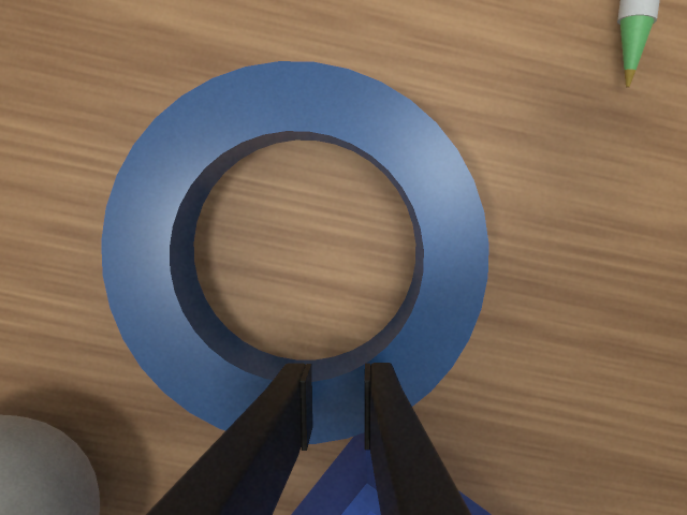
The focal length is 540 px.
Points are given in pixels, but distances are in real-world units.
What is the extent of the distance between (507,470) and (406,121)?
0.129 m

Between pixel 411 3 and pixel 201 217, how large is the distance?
0.100m

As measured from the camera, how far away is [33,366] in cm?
19.5

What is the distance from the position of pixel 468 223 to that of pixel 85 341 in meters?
0.136

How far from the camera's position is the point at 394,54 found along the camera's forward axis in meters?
0.180

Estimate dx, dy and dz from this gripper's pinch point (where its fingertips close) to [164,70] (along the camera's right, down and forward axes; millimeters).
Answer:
(-57, -102, 25)

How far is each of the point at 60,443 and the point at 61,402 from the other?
0.029 meters

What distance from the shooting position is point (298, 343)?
0.628 ft

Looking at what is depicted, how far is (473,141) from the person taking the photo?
182mm

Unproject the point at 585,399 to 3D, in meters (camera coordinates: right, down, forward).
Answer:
(0.087, 0.051, 0.190)

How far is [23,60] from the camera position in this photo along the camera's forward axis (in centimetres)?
18.4

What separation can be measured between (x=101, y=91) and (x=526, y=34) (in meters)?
0.142

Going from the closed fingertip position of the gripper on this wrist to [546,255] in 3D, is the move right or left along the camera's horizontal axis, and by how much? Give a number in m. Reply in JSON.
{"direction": "right", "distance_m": 0.072}

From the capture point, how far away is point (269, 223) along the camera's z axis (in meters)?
0.187

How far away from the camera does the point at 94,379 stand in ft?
0.639

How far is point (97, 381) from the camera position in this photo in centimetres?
19.5

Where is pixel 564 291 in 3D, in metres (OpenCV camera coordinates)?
(0.078, 0.012, 0.187)

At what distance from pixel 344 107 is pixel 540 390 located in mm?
119

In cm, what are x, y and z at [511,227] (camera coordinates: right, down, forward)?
(5.8, -1.0, 18.5)

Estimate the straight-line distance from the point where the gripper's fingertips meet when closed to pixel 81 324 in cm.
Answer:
9.7

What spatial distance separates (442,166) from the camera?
0.525 feet
